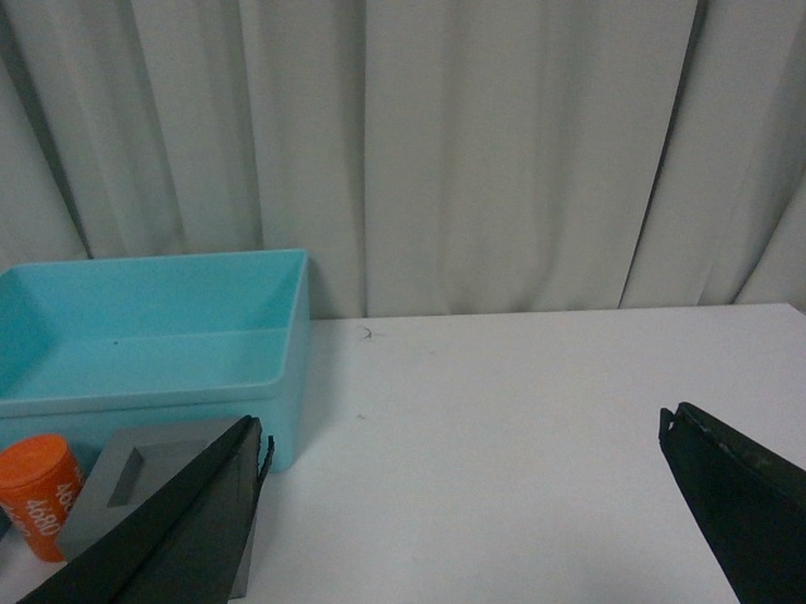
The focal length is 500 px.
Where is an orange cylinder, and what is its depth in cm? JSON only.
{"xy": [40, 472], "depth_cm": 31.9}
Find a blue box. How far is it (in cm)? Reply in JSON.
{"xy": [130, 342], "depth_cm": 57.8}
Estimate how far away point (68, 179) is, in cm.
52.1
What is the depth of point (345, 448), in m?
0.447
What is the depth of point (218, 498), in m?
0.080
